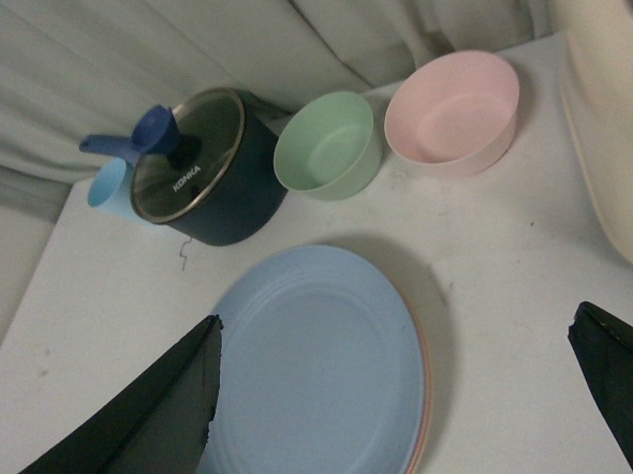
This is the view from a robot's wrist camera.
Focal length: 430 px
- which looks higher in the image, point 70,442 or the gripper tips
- The gripper tips are higher in the image.
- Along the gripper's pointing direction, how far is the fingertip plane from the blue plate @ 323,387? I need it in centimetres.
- Around 17 cm forward.
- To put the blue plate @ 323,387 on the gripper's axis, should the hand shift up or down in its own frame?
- Go down.
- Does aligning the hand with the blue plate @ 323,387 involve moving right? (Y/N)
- N
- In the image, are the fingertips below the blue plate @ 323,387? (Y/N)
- N.
